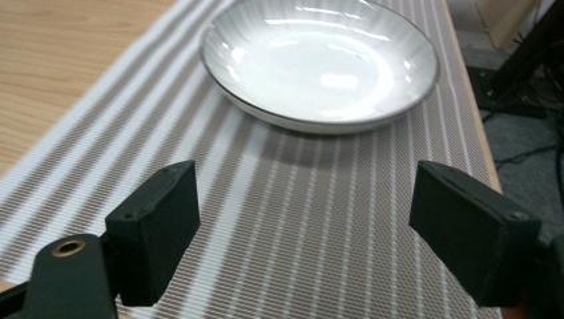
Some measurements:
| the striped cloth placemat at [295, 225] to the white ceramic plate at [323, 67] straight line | 15 centimetres |
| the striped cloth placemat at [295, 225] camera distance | 17 centimetres |
